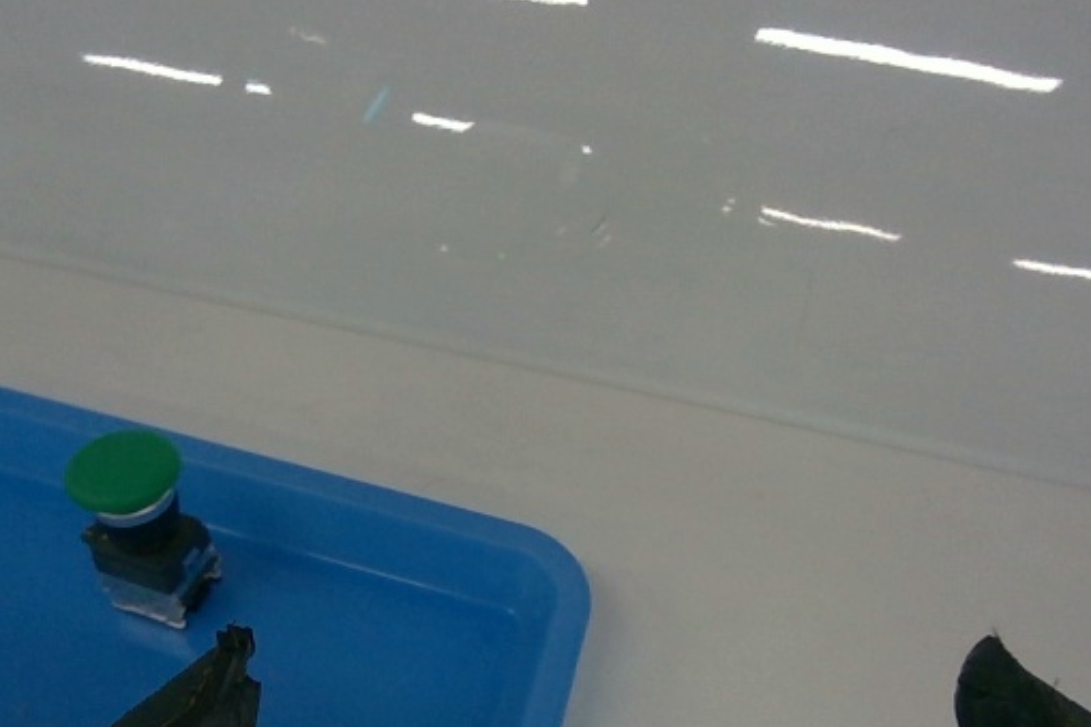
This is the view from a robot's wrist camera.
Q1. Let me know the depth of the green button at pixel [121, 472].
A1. Somewhere near 29.2 cm.

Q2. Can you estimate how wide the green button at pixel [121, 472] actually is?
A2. About 3.8 cm across.

